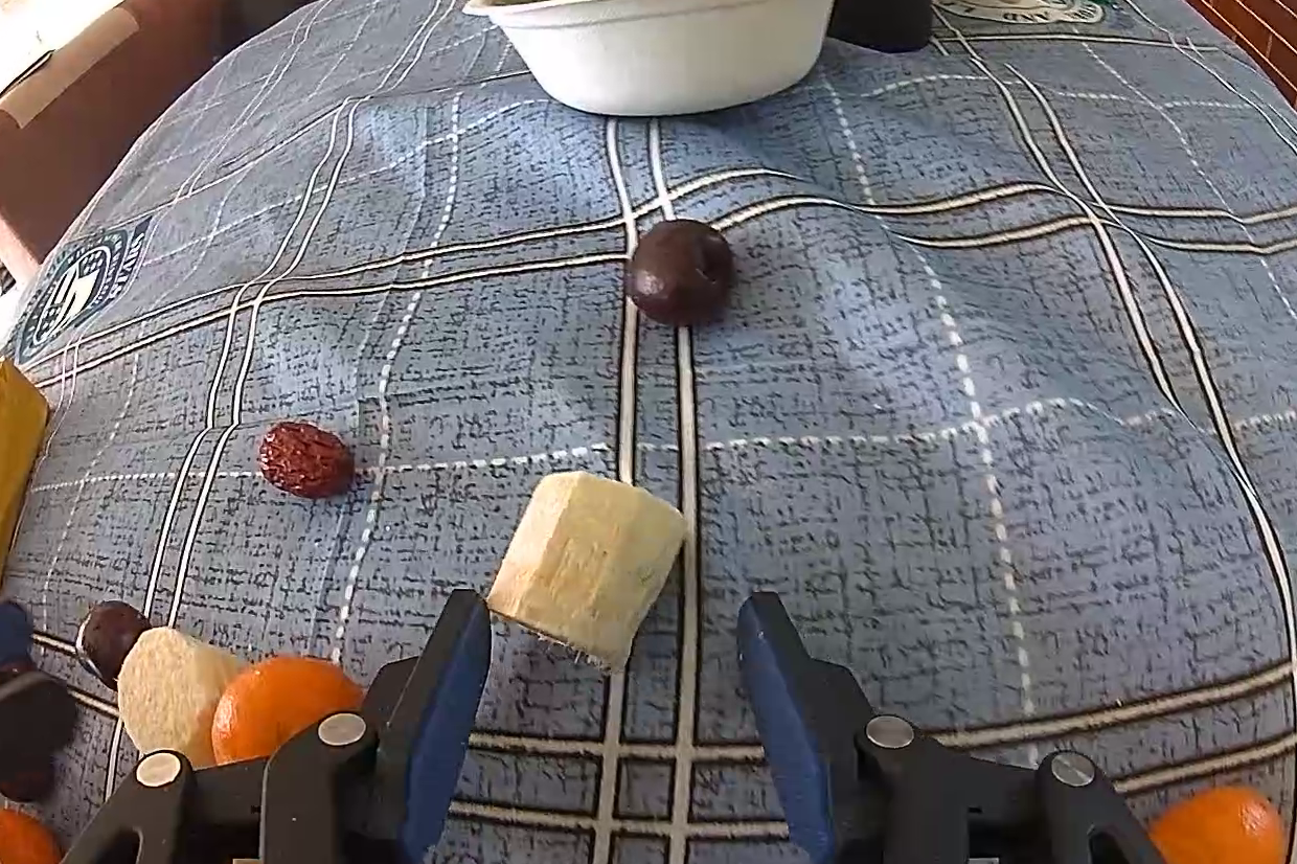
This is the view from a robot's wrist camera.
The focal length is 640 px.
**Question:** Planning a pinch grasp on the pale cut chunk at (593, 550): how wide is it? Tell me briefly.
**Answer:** Somewhere near 2.9 centimetres.

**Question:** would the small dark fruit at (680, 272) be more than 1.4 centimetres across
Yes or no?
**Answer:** Yes

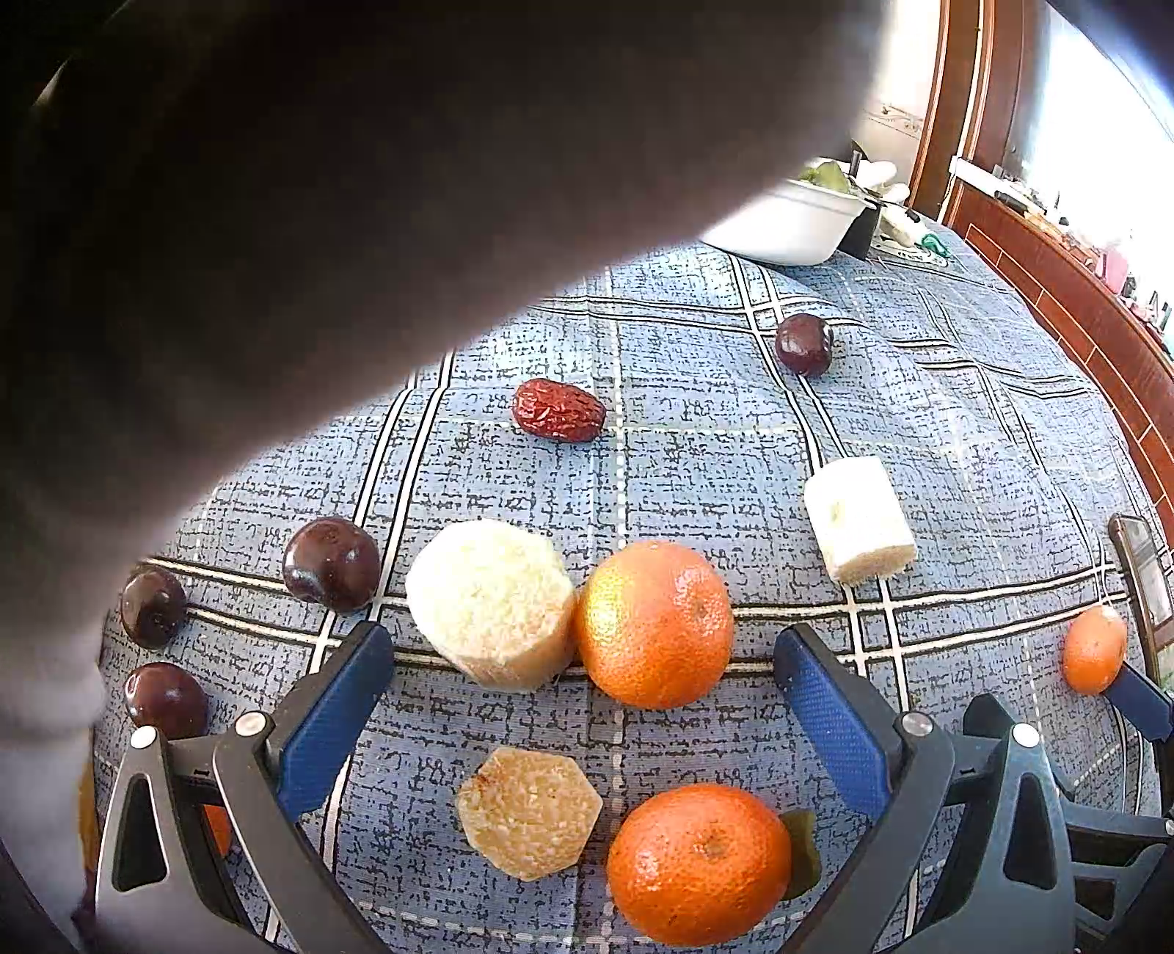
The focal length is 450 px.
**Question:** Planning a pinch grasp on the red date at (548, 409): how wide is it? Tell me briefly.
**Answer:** Somewhere near 1.9 centimetres.

